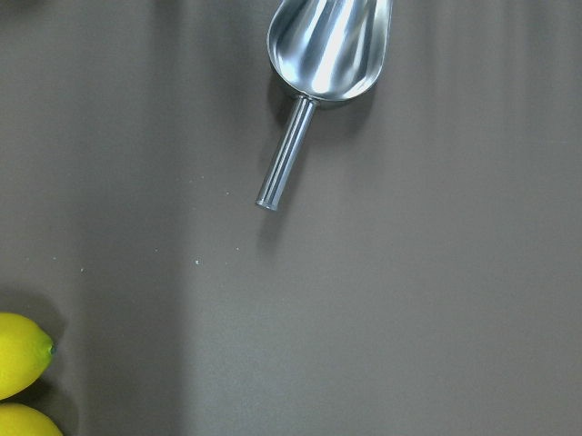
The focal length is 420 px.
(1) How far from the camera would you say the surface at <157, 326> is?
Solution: Maybe 36.9cm.
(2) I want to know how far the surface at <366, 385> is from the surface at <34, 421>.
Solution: Just about 27.6cm.
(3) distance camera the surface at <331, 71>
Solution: Roughly 35.6cm.
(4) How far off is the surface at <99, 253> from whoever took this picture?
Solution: Around 36.4cm.
